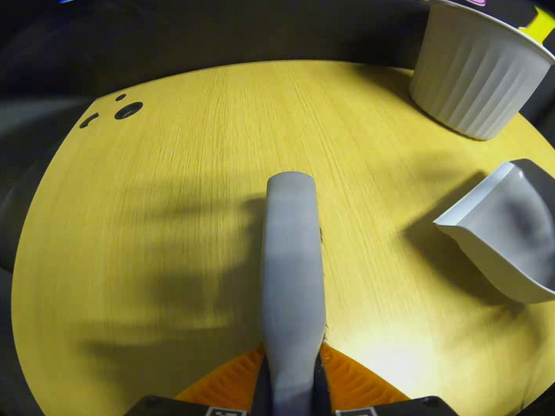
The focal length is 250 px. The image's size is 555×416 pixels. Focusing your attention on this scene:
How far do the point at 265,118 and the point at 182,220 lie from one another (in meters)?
0.174

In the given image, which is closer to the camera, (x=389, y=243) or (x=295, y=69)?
(x=389, y=243)

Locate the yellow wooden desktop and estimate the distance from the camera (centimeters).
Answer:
(146, 261), 19.9 centimeters

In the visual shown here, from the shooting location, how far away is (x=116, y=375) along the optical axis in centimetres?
13.8

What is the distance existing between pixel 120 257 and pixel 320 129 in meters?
0.267

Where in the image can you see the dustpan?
[521, 233]

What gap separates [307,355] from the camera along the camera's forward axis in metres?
0.101

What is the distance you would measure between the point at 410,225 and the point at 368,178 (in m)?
0.069

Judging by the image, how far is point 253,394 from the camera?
7.7 cm

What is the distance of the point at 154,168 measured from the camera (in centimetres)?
25.6

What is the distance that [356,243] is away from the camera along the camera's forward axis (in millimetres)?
205

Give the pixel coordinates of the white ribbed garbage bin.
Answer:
[478, 73]

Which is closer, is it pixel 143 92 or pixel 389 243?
pixel 389 243

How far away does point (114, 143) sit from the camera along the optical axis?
0.284 m

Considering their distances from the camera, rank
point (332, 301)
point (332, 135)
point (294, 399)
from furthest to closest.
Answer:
point (332, 135)
point (332, 301)
point (294, 399)

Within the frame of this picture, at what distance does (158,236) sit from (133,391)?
0.167m

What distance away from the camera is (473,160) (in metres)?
0.270

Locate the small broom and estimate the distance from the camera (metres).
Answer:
(291, 252), 0.130 metres

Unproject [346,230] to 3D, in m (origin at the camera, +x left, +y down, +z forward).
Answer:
(-0.061, 0.022, 0.212)

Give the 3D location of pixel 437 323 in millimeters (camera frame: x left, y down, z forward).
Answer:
(-139, 110, 161)

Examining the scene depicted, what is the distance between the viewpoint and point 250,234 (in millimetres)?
212
